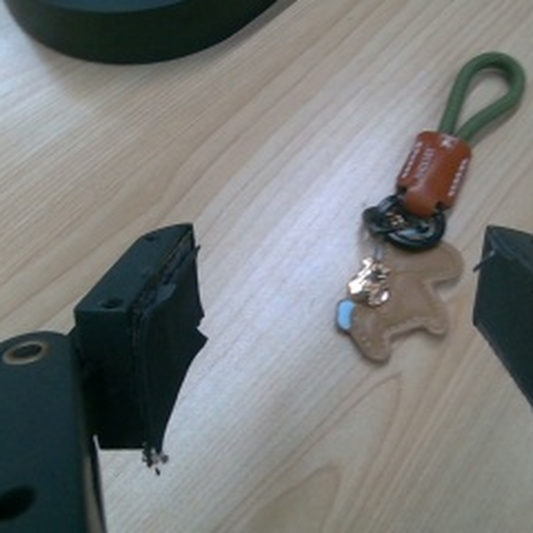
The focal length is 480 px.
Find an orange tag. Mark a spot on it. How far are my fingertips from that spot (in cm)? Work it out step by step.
Where the fingertips would meet: pixel (330, 245), depth ≈ 10.8 cm
Orange tag: pixel (431, 178), depth ≈ 20.1 cm
Ahead = object depth - fingertip depth = 20.1 - 10.8 = 9.3 cm
Right of the fingertips ≈ 4.6 cm
Down from the fingertips ≈ -3.2 cm
Total distance = √(ahead² + right² + down²) = √(9.3² + 4.6² + (-3.2)²) = 10.9 cm
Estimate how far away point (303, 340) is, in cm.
18.3
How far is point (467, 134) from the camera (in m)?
0.214
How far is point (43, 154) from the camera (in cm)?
21.5
